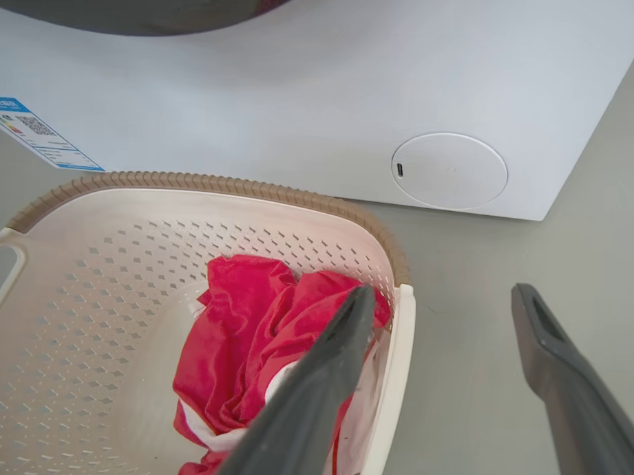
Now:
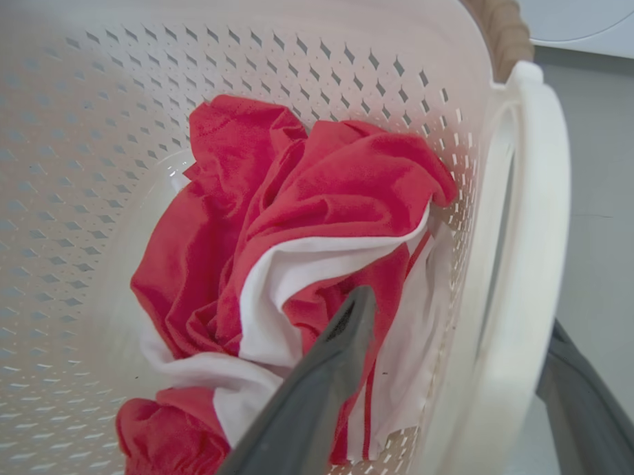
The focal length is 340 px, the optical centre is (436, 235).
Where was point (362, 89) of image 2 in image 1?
[330, 254]
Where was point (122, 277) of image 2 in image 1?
[146, 382]
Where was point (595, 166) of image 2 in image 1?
[485, 277]
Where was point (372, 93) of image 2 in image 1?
[336, 257]
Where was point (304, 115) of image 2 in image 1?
[292, 265]
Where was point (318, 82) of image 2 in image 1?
[303, 250]
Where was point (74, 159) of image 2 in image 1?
[123, 299]
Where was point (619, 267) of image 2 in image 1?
[506, 344]
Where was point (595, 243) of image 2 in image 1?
[489, 329]
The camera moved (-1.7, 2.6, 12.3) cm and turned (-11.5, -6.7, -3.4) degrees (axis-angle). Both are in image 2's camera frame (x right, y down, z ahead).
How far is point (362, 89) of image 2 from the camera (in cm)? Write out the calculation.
In image 1: (330, 254)
Lens distortion: small
Without the rotation = (330, 254) rotated by (11.5, 6.7, 3.4) degrees = (373, 181)
Shift in y = 181 − 89 = 92 px
Pixels from centre = 181 − 235 = -54 px
Depth = (focal length × move down − pixels from centre × move ahead) ÷ shift = (340 × 2.6 − (-54) × 12.3) ÷ 92 = (884 − (-664.2)) ÷ 92 = 1548.2 ÷ 92 = 16.8 cm
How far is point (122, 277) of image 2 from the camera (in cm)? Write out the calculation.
In image 1: (146, 382)
Lens distortion: too large to triangulate
Estimated depth ≈ 22.8 cm
